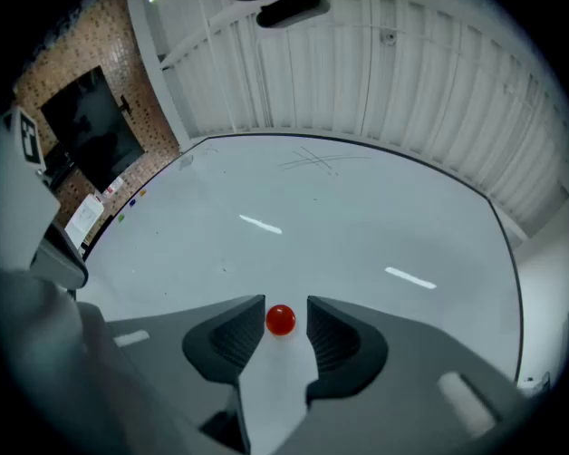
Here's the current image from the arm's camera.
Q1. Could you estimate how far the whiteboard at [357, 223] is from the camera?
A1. 0.184m

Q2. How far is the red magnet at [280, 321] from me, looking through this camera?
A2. 0.113m

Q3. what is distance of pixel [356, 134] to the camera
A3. 1.265m

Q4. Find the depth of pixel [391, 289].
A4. 0.125m

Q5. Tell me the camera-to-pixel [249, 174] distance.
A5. 0.292m

